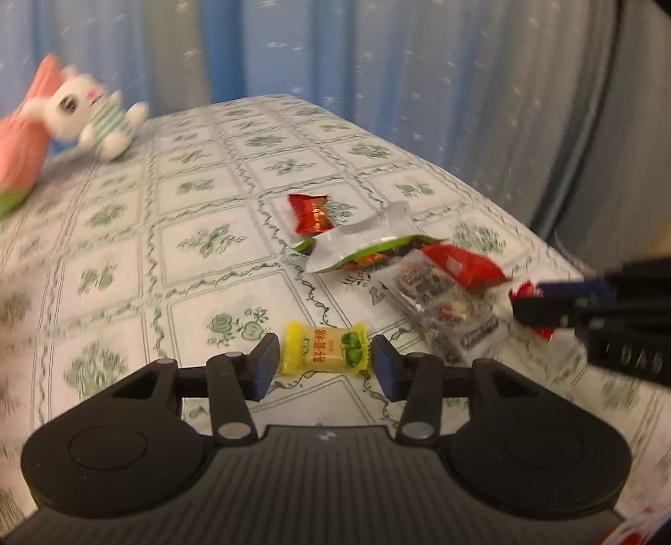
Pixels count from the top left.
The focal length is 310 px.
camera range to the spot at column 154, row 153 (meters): 0.362
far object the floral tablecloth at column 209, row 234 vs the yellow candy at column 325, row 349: floral tablecloth
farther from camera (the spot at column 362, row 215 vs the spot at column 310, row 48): spot at column 310, row 48
